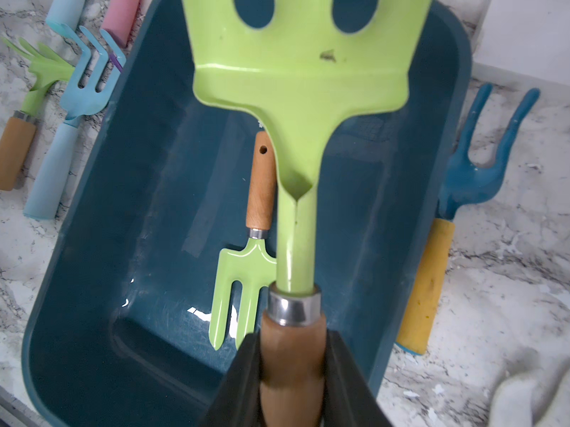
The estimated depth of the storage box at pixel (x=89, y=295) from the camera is nine inches.
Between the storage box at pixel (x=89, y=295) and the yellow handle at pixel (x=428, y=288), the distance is eleven inches.
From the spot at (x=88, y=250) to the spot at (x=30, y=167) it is seven inches.
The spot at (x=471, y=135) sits eight inches from the camera.
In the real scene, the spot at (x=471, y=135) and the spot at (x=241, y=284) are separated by nine inches, point to point.
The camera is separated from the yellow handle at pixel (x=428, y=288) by seven inches.
